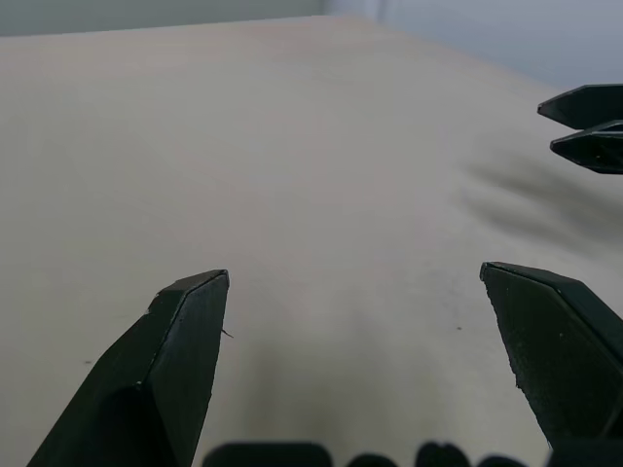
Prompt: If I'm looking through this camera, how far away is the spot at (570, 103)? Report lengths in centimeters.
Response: 27.4 centimeters from the camera.

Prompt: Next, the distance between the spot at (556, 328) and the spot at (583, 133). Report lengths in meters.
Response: It's about 0.198 meters.

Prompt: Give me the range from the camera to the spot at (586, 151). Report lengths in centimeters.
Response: Looks like 22.1 centimeters.

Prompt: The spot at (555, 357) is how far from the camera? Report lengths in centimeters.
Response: It's roughly 7.3 centimeters from the lens.

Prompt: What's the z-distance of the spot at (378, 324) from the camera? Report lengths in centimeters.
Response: Its depth is about 21.3 centimeters.

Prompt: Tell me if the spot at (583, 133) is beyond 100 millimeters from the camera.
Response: Yes

